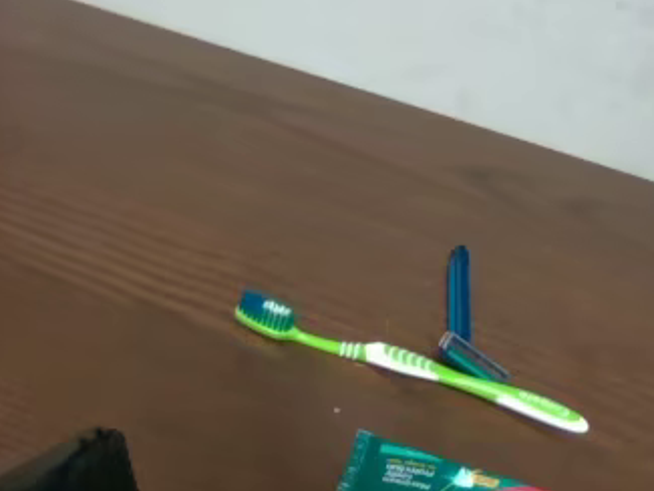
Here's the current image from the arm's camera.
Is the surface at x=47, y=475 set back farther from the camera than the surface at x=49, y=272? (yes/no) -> no
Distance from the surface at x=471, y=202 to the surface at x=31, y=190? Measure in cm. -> about 28.9 cm
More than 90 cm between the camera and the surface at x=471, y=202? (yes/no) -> no
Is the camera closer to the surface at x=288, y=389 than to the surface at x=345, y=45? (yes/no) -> yes
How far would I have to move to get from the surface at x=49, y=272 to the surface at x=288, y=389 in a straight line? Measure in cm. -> about 14.0 cm
